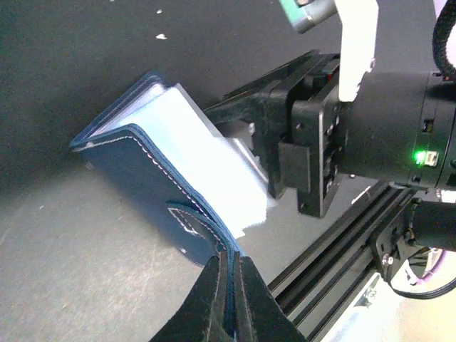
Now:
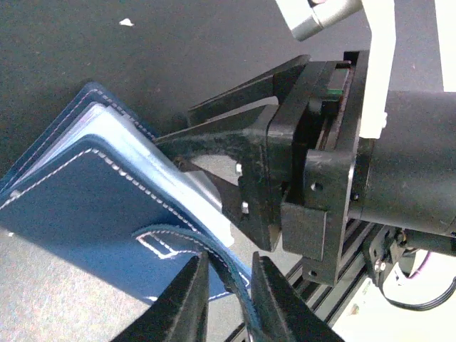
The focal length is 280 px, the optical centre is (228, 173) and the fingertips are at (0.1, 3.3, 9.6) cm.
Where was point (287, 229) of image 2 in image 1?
[283, 167]
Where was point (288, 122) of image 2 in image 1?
[285, 88]
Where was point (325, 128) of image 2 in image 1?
[313, 95]
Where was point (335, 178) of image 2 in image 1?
[312, 118]
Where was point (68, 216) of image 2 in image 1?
[125, 172]
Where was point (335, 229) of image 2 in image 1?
[315, 161]
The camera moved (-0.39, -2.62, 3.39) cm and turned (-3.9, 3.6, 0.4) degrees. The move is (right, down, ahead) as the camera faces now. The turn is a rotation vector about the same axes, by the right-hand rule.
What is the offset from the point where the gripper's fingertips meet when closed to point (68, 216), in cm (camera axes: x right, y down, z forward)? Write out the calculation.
In image 1: (125, 172)
Lens distortion: small
Corrected for the turn = (125, 172) rotated by (3.9, -3.6, -0.4) degrees = (104, 153)
Disparity in y = 153 − 216 = -63 px
Pixels from centre = 153 − 173 = -20 px
Depth = (focal length × move down − pixels from centre × move ahead) / disparity = (280 × (-2.62) − (-20) × 3.39) / (-63) = (-733.6 − (-67.8)) / (-63) = -665.8 / (-63) = 10.6 cm
Right of the camera = (x − centre x) × depth / focal length = (68 − 228) × 10.6 / 280 = -6.1 cm
Down from the camera = (y − centre y) × depth / focal length = (216 − 173) × 10.6 / 280 = 1.6 cm
From the fingertips = (right, down, depth) − fingertips = (-6.1, 1.6, 10.6) − (0.1, 3.3, 9.6) = (-6.2, -1.7, 1.0) cm
Between the fingers? no
